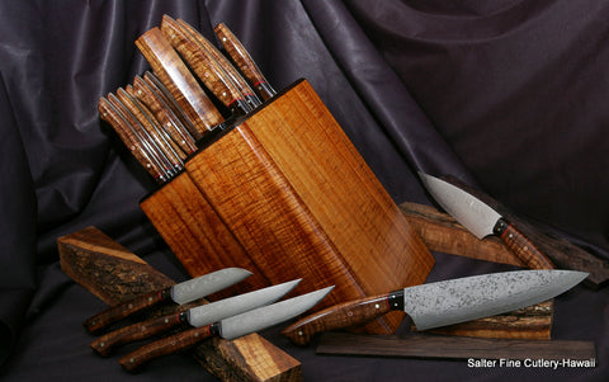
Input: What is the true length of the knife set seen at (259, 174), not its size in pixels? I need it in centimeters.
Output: 43.5 centimeters, roughly.
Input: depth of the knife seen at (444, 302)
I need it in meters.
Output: Estimated at 0.998 meters.
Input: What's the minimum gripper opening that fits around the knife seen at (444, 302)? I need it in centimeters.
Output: Around 4.2 centimeters, I'd say.
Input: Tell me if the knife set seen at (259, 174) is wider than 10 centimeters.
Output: yes
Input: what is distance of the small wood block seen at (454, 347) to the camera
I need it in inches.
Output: Roughly 40.0 inches.
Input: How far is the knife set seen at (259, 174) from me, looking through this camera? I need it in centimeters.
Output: It's roughly 107.8 centimeters from the lens.
